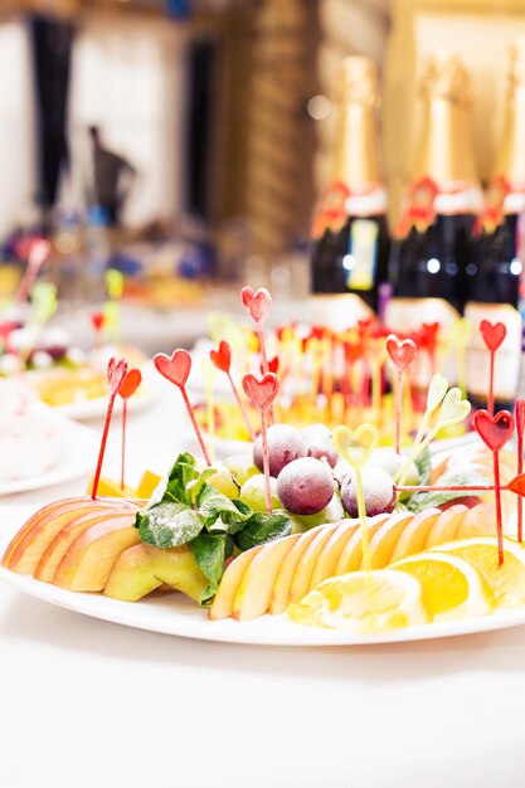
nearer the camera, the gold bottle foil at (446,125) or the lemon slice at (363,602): the lemon slice
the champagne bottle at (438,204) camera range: 139.1 cm
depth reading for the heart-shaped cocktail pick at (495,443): 79.4 cm
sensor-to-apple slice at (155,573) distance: 82.0 cm
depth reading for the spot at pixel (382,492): 86.0 cm
